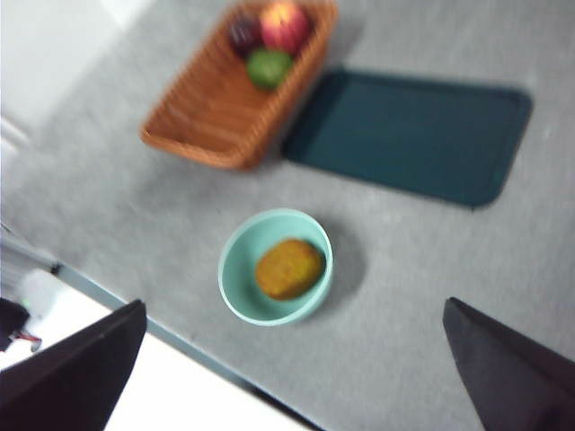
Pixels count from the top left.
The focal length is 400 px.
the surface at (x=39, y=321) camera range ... 53.1 centimeters
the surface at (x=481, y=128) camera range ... 45.1 centimeters
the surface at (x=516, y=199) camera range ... 40.6 centimeters
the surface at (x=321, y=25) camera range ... 53.7 centimeters
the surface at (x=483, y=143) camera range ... 44.1 centimeters
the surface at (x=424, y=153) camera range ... 45.9 centimeters
